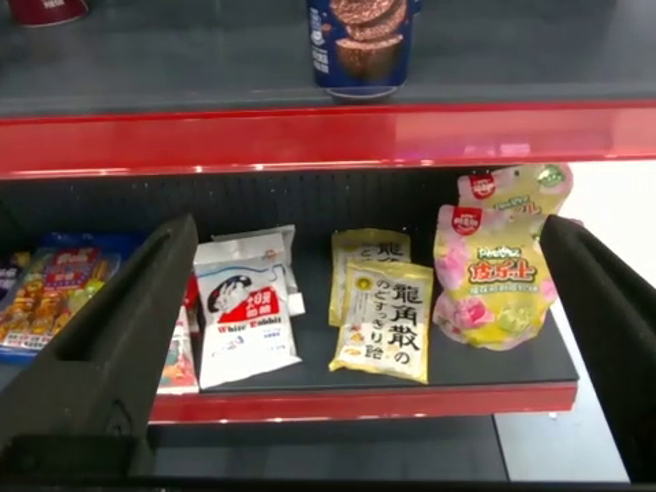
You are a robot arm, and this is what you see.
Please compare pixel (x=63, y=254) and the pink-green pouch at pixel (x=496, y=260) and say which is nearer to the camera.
The pink-green pouch at pixel (x=496, y=260) sits closer.
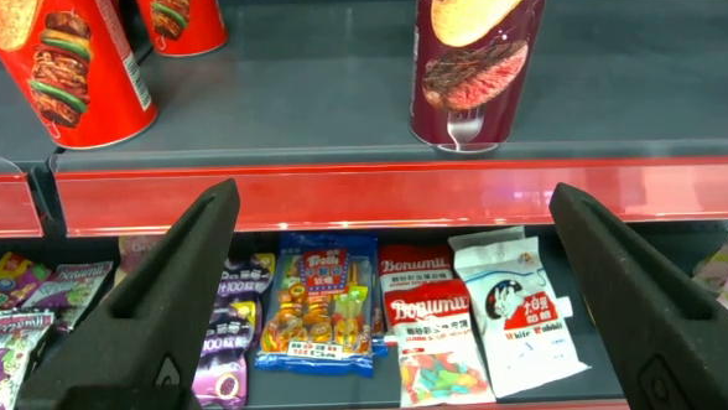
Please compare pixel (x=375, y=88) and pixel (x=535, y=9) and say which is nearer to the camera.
Pixel (x=535, y=9) sits closer.
